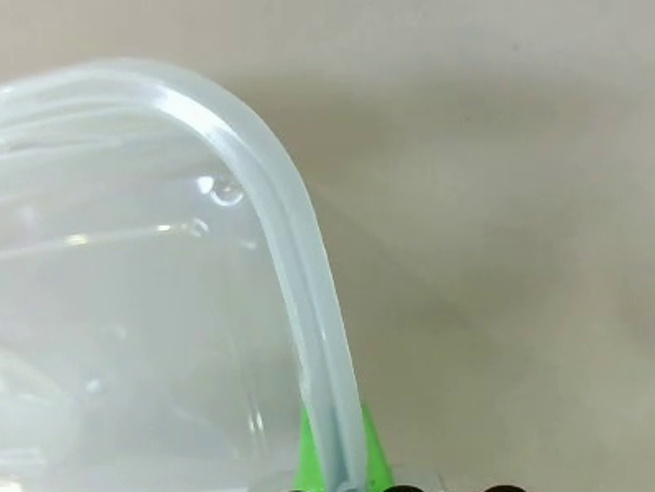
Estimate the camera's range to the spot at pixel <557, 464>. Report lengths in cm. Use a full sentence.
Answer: Seen from the camera, the spot at pixel <557, 464> lies at a depth of 20.0 cm.
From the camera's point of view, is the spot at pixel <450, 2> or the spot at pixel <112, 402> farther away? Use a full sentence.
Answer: From the camera's viewpoint, the farther of the spot at pixel <112, 402> and the spot at pixel <450, 2> is the spot at pixel <112, 402>.
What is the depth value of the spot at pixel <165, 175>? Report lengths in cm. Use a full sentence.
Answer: The z-distance from the camera to the spot at pixel <165, 175> is 18.7 cm.
